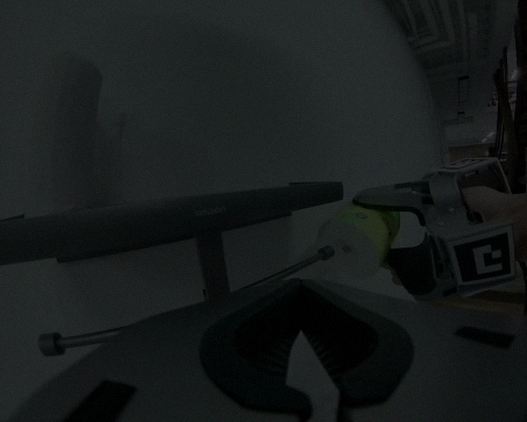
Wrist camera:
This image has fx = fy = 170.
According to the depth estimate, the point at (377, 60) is 41.6cm from the camera.
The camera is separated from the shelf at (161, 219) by 8.9cm.
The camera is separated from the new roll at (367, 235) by 17.3cm.
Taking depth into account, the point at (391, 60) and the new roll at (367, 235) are 93.0cm apart.
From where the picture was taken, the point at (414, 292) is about 14.4cm away.
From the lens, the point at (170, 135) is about 16.6cm away.
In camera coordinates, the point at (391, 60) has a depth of 50.6cm.
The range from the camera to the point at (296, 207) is 13.6cm.
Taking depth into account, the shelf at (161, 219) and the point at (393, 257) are 25.4cm apart.
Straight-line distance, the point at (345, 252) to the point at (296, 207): 11.9cm.
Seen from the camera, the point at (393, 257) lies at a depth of 19.1cm.
